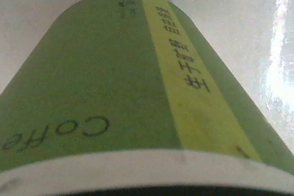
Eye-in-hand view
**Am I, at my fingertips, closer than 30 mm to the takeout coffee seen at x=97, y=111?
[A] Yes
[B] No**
B

